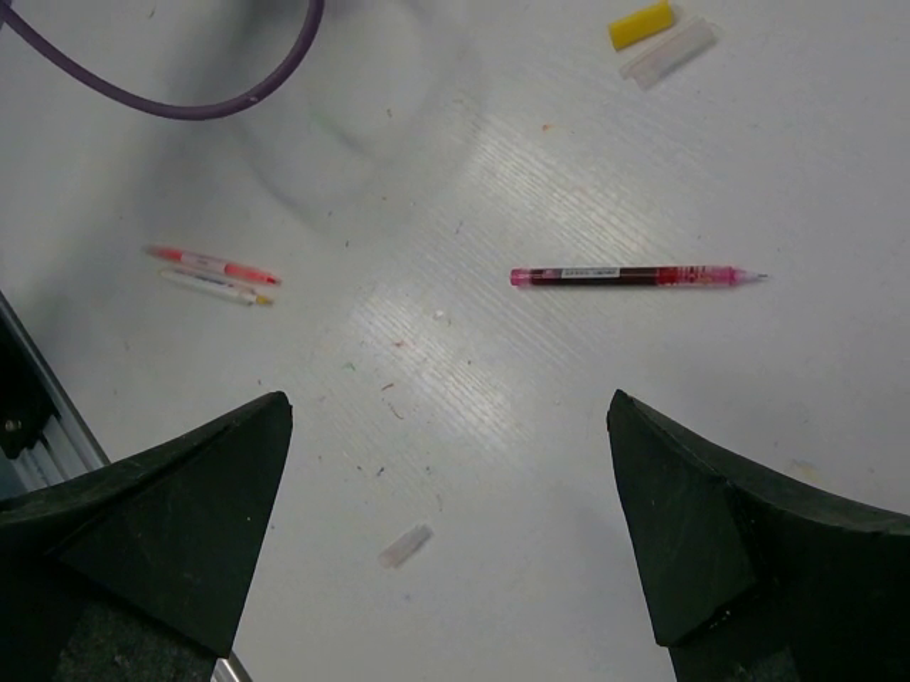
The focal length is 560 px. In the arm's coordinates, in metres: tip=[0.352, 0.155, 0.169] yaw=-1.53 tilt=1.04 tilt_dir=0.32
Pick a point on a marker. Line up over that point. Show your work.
Marker: at (181, 256)
Spot straight below the gripper: (590, 402)
Error right in the image ≈ -0.317 m
Error up in the image ≈ 0.111 m
Image right, in the arm's axes = (cos(yaw), sin(yaw)) = (cos(-1.53), sin(-1.53)) = (0.041, -0.999)
Image up, in the arm's axes = (-sin(yaw), cos(yaw)) = (0.999, 0.041)
Move = error right × image right + error up × image up = -0.317 × (0.041, -0.999) + 0.111 × (0.999, 0.041) = (0.098, 0.321) m
Target = tip + move = (0.352, 0.155) + (0.098, 0.321) = (0.450, 0.476) m
Distance to move = √(0.098² + 0.321²) = 0.336 m
Lined up to begin with (within 0.02 m)? 0.336 ≥ 0.02, so no
